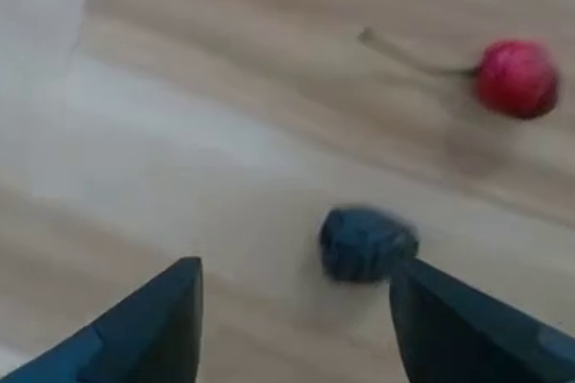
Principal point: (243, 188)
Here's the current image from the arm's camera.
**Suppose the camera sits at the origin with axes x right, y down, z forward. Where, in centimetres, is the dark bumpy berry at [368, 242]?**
(3.4, 1.5, 15.3)

